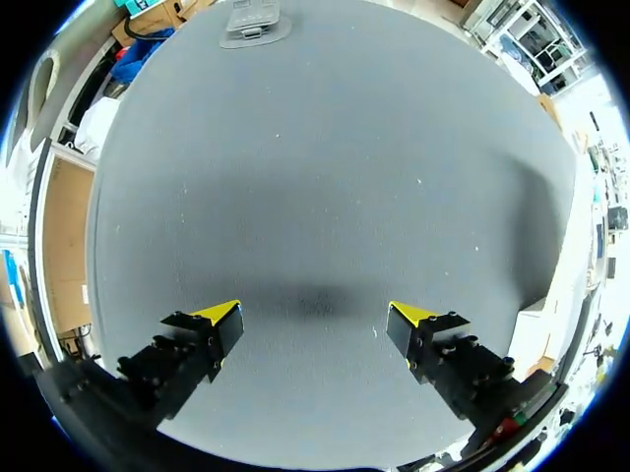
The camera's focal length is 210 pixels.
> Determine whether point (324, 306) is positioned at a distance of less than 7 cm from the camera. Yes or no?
no
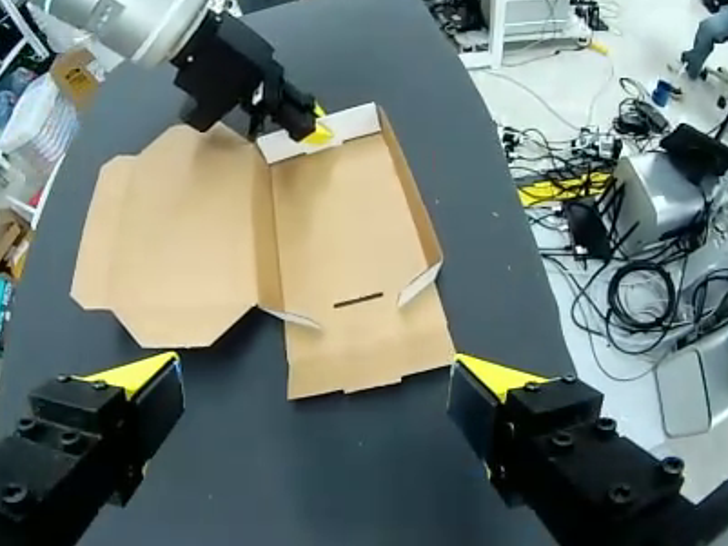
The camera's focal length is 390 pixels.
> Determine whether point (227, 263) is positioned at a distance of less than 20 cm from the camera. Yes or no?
no
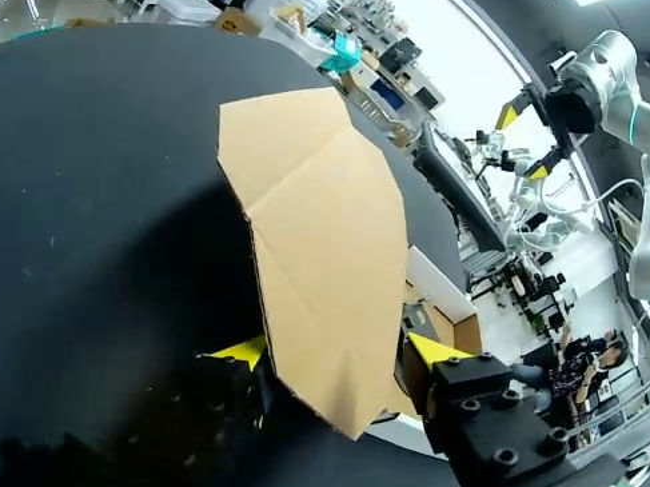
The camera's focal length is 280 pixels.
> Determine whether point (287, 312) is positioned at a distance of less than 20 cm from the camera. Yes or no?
yes
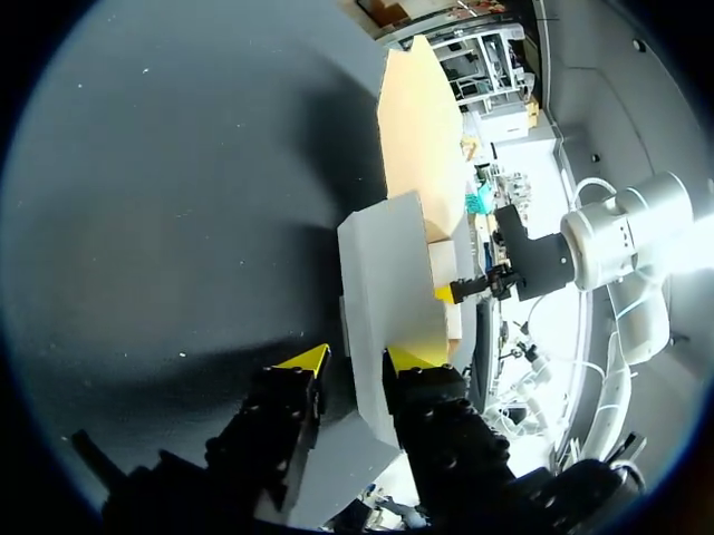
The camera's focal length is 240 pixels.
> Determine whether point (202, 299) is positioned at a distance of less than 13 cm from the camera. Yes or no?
yes
